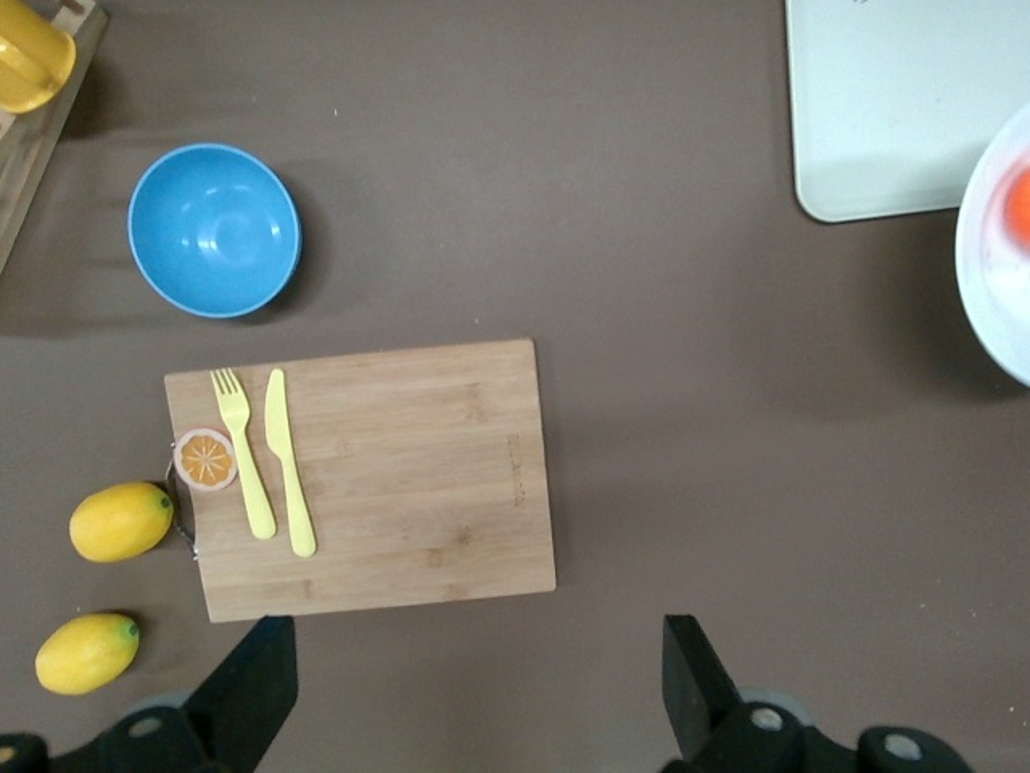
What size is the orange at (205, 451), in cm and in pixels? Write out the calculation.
Physical size ≈ 5.6 cm
Edges: (205, 429), (205, 490)
Apparent size = 490 - 429 = 61 px
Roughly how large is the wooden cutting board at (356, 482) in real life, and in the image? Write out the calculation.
Physical size ≈ 32.4 cm
Edges: (190, 497), (545, 465)
Apparent size = √((545 - 190)² + (497 - 465)²) = 356 px
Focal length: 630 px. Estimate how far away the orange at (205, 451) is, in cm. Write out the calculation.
Depth = focal length × physical size / apparent size = 630 × 5.6 / 61 = 57.8 cm
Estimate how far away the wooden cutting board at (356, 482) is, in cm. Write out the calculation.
Depth = focal length × physical size / apparent size = 630 × 32.4 / 356 = 57.3 cm
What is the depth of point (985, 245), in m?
0.484
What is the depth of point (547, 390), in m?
0.572
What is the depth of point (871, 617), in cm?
61.0
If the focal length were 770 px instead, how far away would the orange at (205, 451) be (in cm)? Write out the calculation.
Depth = focal length × physical size / apparent size = 770 × 5.6 / 61 = 70.7 cm
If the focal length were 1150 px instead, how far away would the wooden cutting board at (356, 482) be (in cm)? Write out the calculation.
Depth = focal length × physical size / apparent size = 1150 × 32.4 / 356 = 104.7 cm
